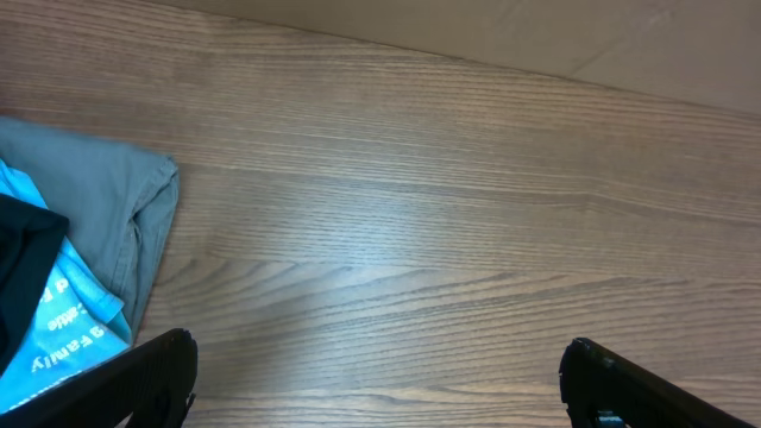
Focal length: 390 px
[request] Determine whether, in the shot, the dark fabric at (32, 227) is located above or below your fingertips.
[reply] In the shot, the dark fabric at (32, 227) is above the fingertips.
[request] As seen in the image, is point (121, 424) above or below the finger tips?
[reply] In the image, point (121, 424) is below the finger tips.
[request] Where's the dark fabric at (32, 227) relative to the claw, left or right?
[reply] Easy: left.
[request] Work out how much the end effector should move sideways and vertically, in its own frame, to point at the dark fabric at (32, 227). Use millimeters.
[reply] You'd move 215 millimeters to the left and 39 millimeters down.
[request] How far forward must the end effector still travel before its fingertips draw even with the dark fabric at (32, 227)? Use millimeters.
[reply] Still 137 millimeters.
